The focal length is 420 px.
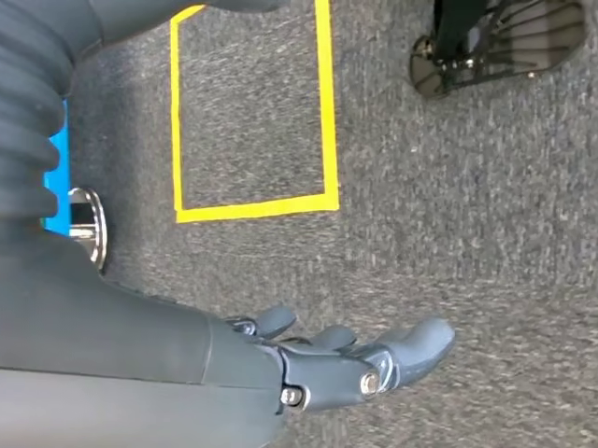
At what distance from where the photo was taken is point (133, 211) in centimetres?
156.5

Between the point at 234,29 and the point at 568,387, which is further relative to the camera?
the point at 234,29

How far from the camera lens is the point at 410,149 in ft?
2.65

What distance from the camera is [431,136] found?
77.9 centimetres

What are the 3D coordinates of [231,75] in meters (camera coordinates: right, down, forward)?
(-0.184, -0.411, 1.163)

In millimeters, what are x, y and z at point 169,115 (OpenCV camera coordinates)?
(-414, -352, 1375)

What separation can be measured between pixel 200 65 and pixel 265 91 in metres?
0.30

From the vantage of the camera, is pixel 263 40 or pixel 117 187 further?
pixel 117 187

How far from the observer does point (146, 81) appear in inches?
57.70

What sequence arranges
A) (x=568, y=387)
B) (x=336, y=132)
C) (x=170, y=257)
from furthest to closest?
(x=170, y=257)
(x=336, y=132)
(x=568, y=387)

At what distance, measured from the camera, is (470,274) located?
734 mm

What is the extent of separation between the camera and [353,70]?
2.934ft

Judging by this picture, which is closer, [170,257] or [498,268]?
[498,268]

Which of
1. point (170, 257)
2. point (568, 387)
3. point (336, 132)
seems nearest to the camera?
point (568, 387)

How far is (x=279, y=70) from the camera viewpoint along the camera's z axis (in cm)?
104.2

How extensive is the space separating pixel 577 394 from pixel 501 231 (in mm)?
279

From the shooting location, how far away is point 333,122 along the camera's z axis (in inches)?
36.86

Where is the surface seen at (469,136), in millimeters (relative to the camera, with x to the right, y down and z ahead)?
(307, -157, 729)

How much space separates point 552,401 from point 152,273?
4.080 ft

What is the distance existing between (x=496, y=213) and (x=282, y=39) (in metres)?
0.67

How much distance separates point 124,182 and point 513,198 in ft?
4.50

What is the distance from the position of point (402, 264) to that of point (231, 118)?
0.65 meters

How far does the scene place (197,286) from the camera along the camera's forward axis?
1.31m
